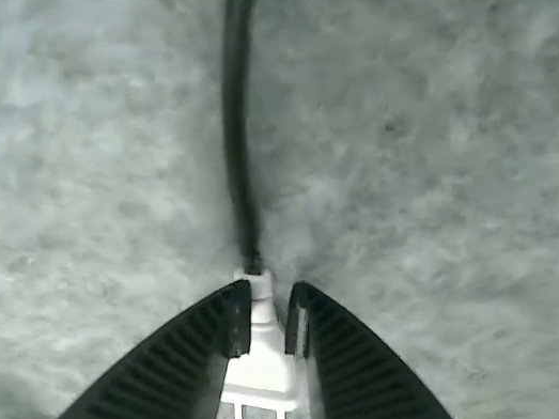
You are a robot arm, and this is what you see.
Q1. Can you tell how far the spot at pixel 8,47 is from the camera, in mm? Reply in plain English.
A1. The spot at pixel 8,47 sits 101 mm from the camera.

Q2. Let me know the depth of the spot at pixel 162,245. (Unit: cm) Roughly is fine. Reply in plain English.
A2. Seen from the camera, the spot at pixel 162,245 lies at a depth of 12 cm.

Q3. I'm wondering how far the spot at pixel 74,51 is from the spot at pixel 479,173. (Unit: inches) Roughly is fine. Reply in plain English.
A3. The distance from the spot at pixel 479,173 to the spot at pixel 74,51 is 4 in.

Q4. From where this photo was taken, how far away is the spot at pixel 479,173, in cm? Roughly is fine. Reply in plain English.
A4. The spot at pixel 479,173 appears at a camera distance of 11 cm.

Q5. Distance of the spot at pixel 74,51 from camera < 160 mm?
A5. Yes

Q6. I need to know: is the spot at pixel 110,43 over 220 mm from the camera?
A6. No

